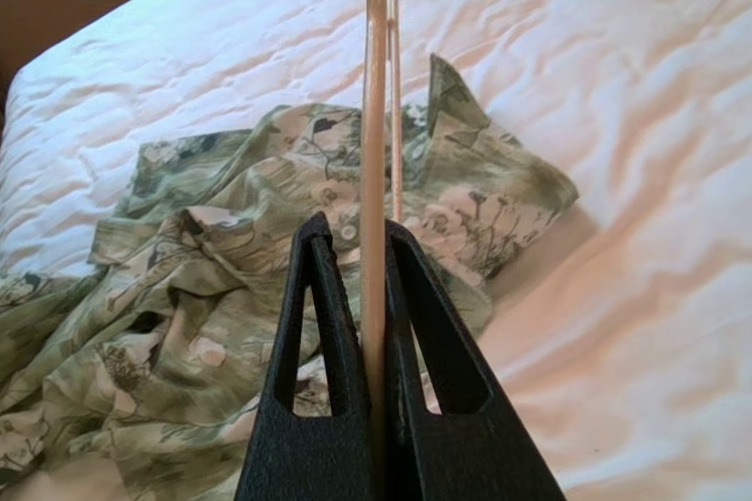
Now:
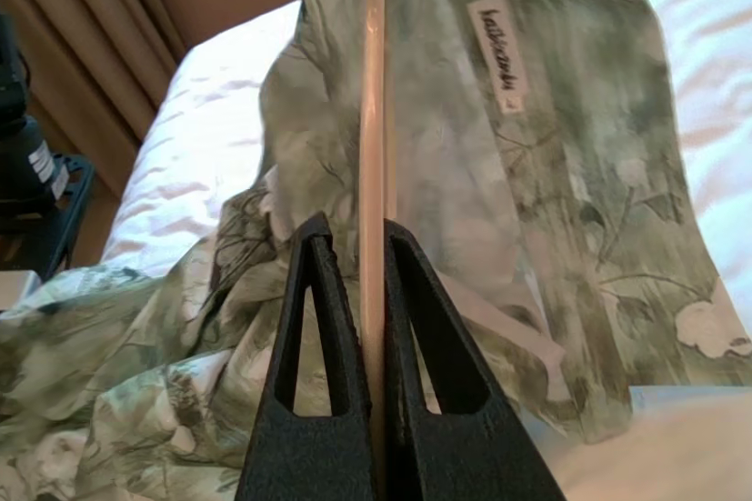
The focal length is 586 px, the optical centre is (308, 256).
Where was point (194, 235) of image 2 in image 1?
[89, 226]
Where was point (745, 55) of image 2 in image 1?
out of view
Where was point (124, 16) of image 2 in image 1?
out of view
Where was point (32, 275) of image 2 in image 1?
out of view
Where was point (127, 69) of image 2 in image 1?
out of view
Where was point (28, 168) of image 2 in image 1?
out of view
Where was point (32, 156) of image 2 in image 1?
out of view
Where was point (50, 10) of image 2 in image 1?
out of view
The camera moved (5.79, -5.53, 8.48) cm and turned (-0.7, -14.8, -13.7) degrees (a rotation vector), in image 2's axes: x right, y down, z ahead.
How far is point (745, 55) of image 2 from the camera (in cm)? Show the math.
Same point in image 1: out of view, so can't triangulate
Estimated depth: about 44.4 cm
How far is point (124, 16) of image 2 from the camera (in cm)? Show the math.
Same point in image 1: out of view, so can't triangulate
Estimated depth: about 150.4 cm
